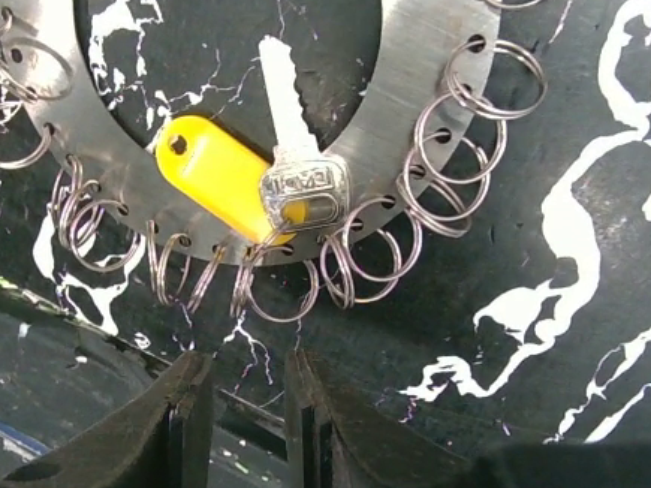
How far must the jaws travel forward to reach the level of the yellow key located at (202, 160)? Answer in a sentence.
The approach-axis offset between the TCP and the yellow key located at (202, 160) is 5.3 cm.
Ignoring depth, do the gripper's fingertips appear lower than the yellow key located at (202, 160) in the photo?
Yes.
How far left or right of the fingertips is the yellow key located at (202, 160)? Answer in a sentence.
The off-center distance of the yellow key located at (202, 160) from the gripper centerline is 0.8 cm left.
